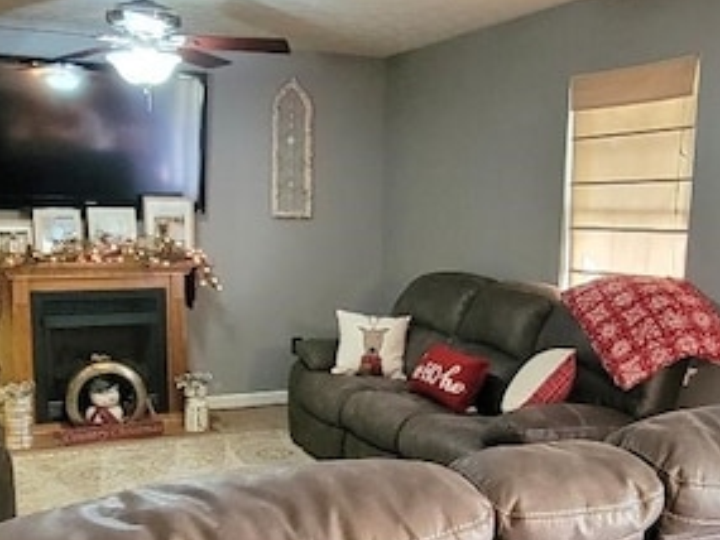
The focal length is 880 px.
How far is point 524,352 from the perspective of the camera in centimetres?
430

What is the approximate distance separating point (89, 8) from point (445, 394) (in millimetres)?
2861

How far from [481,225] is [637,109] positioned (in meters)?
1.36

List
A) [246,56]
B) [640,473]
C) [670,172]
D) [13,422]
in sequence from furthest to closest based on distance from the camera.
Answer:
[246,56]
[13,422]
[670,172]
[640,473]

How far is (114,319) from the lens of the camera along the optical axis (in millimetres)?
5473

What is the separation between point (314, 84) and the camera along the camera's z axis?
20.6 feet

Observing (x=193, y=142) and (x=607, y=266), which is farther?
(x=193, y=142)

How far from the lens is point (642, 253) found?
428 centimetres

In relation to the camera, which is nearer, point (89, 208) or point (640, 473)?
point (640, 473)

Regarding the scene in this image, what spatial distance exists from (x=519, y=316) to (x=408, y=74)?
244 centimetres

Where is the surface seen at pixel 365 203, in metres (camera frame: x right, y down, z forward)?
(0.04, -0.48, 6.49)

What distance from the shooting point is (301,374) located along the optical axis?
16.5ft

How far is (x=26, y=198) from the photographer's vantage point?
542cm

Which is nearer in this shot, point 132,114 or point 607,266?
point 607,266

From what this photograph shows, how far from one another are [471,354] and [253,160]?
2.39 metres

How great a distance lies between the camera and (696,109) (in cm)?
388

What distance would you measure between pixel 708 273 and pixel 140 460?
10.2 ft

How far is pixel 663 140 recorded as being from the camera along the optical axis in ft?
13.6

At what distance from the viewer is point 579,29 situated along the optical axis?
4.59 m

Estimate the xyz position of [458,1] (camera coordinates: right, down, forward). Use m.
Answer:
(0.50, -1.35, 4.59)

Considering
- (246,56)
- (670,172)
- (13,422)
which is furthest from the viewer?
(246,56)

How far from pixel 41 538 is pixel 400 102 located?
543 cm

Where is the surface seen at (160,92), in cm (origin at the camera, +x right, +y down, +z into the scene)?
(-126, -112, 572)
